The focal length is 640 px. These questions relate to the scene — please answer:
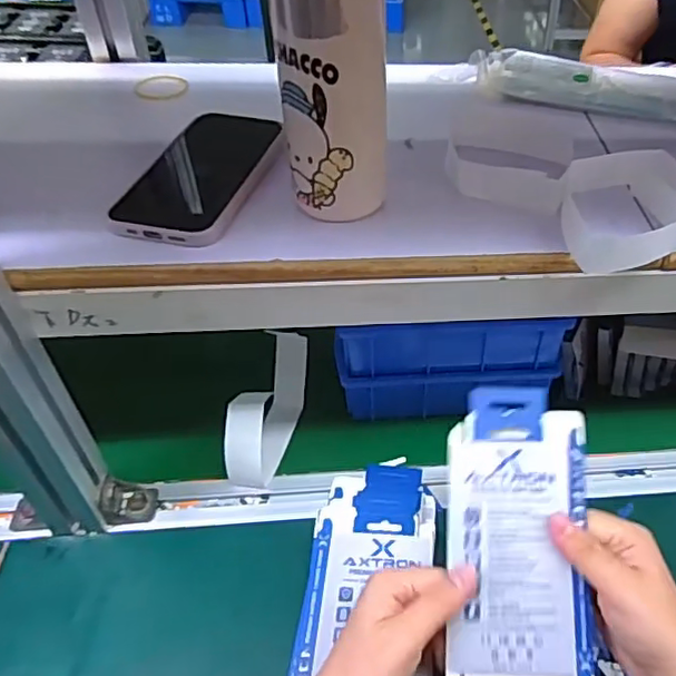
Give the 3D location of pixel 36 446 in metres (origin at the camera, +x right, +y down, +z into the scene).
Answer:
(-0.194, 0.069, 0.470)

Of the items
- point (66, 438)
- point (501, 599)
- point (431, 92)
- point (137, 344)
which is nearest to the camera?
point (501, 599)

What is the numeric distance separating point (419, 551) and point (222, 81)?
485 mm

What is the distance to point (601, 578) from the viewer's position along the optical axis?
37.3 centimetres

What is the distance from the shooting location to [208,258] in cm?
40.9

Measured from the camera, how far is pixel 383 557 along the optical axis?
49.3 cm

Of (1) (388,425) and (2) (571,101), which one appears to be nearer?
(2) (571,101)

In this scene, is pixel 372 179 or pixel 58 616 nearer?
pixel 372 179

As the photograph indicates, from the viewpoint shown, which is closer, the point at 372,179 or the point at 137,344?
the point at 372,179

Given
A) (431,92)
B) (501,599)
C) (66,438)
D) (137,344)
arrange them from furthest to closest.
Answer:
1. (137,344)
2. (431,92)
3. (66,438)
4. (501,599)

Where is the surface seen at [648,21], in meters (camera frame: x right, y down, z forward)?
(0.490, -0.501, 0.917)

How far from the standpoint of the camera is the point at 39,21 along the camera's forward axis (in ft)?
2.80

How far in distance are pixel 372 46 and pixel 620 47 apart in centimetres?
81.0

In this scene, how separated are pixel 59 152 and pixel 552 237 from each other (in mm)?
457

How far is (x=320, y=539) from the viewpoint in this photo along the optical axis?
19.90 inches

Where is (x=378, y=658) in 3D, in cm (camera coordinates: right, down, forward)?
(2.5, 17.8, 37.3)

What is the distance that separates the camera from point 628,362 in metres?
0.56

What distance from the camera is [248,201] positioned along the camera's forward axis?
442 mm

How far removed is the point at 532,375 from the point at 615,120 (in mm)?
240

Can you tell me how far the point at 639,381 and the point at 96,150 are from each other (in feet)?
1.83

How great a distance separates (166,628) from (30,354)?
215 mm

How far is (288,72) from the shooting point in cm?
36.7

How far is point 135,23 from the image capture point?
616mm
